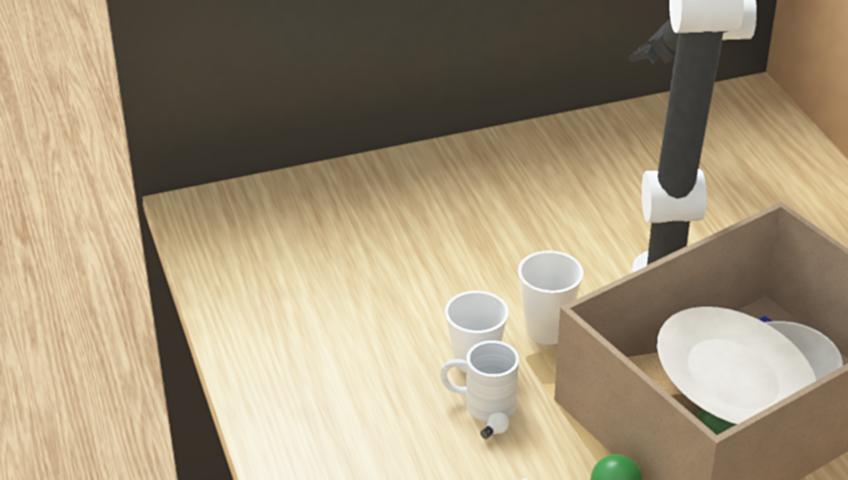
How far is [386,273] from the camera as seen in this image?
95.06 inches

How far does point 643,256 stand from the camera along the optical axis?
2388 millimetres

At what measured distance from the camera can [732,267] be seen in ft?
7.45

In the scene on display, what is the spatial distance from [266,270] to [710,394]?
71.7 cm

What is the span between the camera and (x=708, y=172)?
2612 mm

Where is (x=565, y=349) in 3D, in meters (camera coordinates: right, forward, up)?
(0.188, 2.123, -0.146)

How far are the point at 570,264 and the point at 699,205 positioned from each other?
200mm

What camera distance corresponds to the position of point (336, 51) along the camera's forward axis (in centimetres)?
252.2

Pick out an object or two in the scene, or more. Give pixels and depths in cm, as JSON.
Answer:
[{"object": "bulb", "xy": [495, 425], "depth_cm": 213.2}]

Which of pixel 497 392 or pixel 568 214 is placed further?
pixel 568 214

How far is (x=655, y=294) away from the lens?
7.195 feet

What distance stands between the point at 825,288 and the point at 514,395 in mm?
472

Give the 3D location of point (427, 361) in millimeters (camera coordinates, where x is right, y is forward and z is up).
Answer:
(5, 2262, -172)

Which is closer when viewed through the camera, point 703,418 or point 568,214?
point 703,418

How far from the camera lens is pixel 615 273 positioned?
7.914ft

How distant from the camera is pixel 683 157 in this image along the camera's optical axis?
7.186 ft

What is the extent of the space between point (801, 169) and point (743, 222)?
431 mm

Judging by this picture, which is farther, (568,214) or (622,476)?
(568,214)
